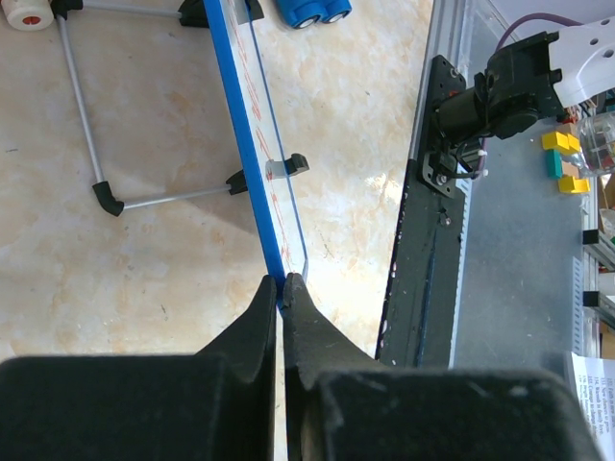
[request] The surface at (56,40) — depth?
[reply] 27.6 centimetres
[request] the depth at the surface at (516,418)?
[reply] 3.2 centimetres
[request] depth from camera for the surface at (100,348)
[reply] 26.7 centimetres
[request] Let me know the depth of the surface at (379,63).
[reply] 50.9 centimetres
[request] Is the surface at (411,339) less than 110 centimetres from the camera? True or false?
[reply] True
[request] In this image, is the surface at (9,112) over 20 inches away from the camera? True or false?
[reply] False
